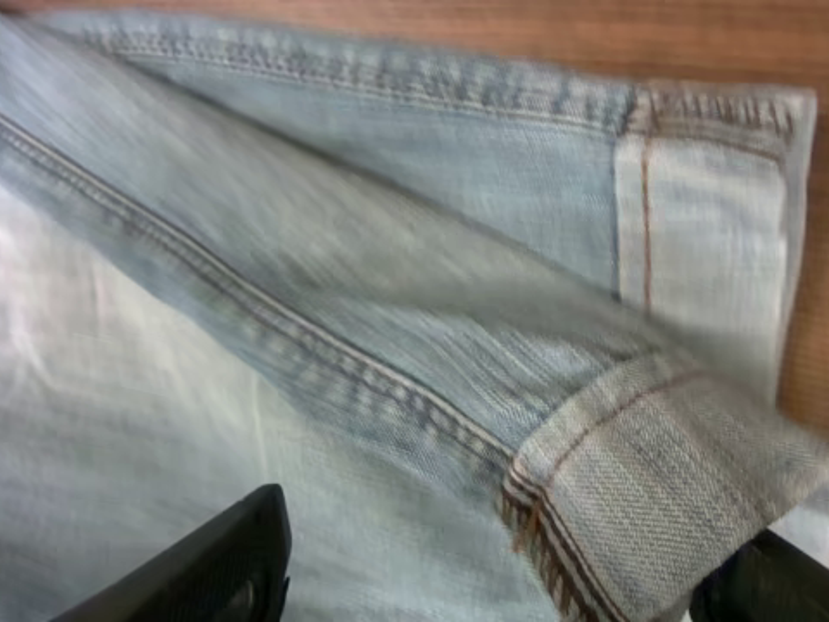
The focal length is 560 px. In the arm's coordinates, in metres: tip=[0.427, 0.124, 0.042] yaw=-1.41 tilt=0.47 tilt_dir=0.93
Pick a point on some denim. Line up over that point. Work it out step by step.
Denim: at (373, 273)
Going straight down, the gripper lands at: (562, 427)
Gap right in the picture ≈ -0.054 m
Gap up in the picture ≈ 0.038 m
Picture right, in the arm's axes = (cos(yaw), sin(yaw)) = (cos(-1.41), sin(-1.41)) = (0.160, -0.987)
Picture up, in the arm's axes = (-sin(yaw), cos(yaw)) = (0.987, 0.160)
Move = gap right × picture right + gap up × picture up = -0.054 × (0.160, -0.987) + 0.038 × (0.987, 0.160) = (0.029, 0.059) m
New position = tip + move = (0.427, 0.124) + (0.029, 0.059) = (0.456, 0.183) m
Length of the move = √(0.029² + 0.059²) = 0.066 m
Lined up already (within 0.02 m)? 0.066 ≥ 0.02, so no
